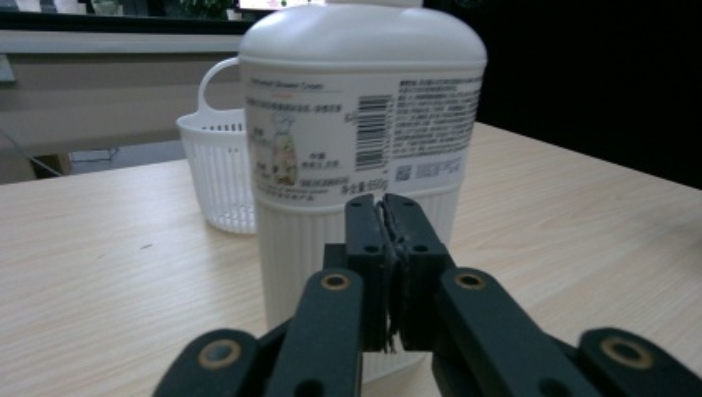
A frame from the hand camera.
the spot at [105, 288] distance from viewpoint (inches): 10
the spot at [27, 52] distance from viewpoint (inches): 46
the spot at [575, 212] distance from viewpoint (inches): 15
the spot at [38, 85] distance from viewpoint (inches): 48
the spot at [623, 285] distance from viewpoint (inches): 11
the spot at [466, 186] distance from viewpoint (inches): 17
